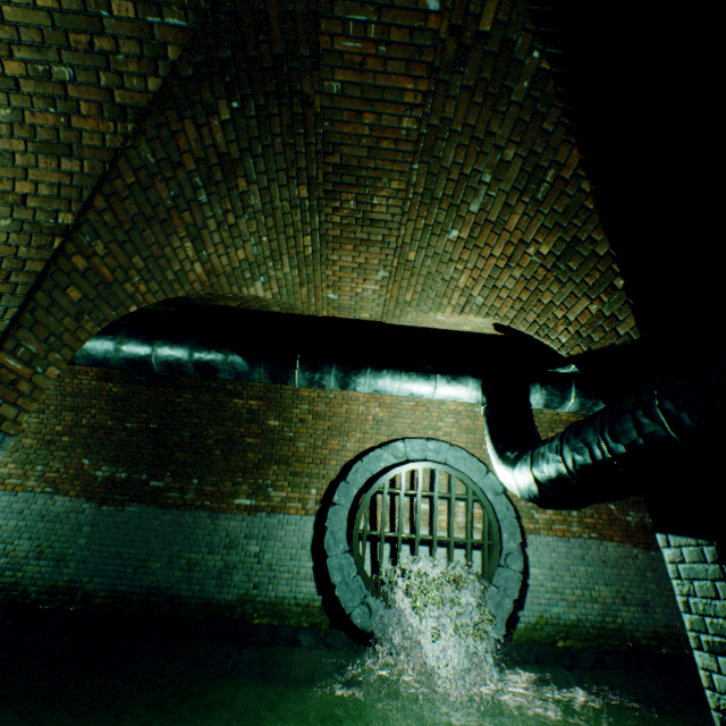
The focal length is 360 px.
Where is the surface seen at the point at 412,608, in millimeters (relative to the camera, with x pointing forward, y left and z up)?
(5980, -813, -4046)

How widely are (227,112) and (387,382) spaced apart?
3.55 m

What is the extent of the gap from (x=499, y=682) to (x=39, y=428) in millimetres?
8921

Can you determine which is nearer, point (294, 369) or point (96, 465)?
point (294, 369)

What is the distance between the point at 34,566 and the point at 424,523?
21.7ft

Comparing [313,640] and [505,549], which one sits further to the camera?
[505,549]

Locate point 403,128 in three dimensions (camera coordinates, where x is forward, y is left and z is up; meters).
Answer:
(3.02, -0.33, 1.95)

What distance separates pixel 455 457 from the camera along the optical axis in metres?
6.87

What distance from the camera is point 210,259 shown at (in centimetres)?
374

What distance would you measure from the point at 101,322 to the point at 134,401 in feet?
14.5

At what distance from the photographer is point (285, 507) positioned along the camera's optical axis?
6652mm

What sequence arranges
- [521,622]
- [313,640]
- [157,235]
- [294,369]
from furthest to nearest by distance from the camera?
[521,622], [313,640], [294,369], [157,235]

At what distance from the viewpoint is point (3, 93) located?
8.09 ft

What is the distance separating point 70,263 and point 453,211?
10.6 feet

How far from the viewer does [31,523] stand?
6258 millimetres

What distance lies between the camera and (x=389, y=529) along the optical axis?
21.7 ft

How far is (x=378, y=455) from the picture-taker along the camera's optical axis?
6.80 meters

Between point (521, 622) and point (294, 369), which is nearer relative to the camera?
point (294, 369)

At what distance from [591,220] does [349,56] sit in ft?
7.06

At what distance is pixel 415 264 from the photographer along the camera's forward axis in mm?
4281

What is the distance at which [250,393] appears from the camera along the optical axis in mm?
6844

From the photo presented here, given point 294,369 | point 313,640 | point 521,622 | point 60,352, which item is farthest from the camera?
point 521,622

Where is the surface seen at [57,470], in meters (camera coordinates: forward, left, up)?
(6.65, 5.60, -1.96)
